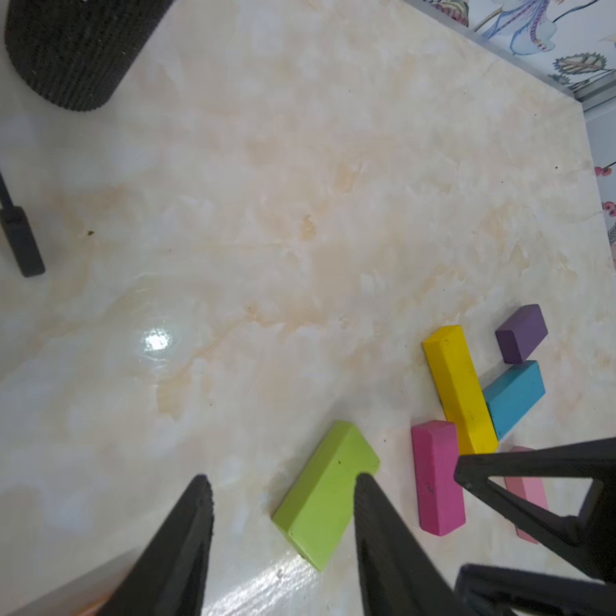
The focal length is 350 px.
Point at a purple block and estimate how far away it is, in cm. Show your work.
Position in the image: (520, 332)
Edges: (507, 319), (536, 348)
Size in pixels = sqrt((536 - 507)**2 + (348 - 319)**2) = 41 px
True size ~ 3.5 cm
Distance from the camera = focal length * true size / size in pixels = 350 * 3.5 / 41 = 29.9 cm
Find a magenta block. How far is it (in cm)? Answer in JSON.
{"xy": [437, 473], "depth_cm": 21.6}
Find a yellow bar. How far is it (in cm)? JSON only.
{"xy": [458, 390], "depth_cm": 23.9}
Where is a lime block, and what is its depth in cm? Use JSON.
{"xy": [322, 497], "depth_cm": 17.0}
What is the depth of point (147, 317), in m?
0.150
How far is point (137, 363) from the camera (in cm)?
14.6
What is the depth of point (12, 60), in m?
0.128
